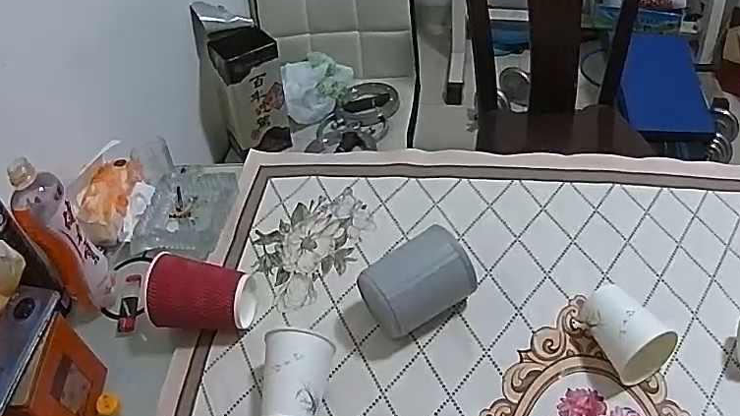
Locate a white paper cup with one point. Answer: [294, 382]
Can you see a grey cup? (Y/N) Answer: Y
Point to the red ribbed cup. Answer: [194, 291]
